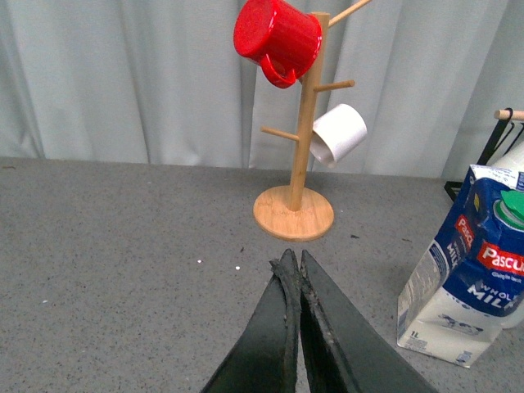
> Is the cup at pixel column 339, row 131 small enough across to fit a 11 cm opening?
Yes
> Give the true size of the cup at pixel column 339, row 131 along its longest axis. Answer in a sentence.
I'd guess 9.2 cm.
> Estimate depth: the red mug. Tell me briefly.
32.2 cm.
> how far away is the cup at pixel column 339, row 131 from the camera in this shot
Answer in a sentence.
That's 45.0 cm.
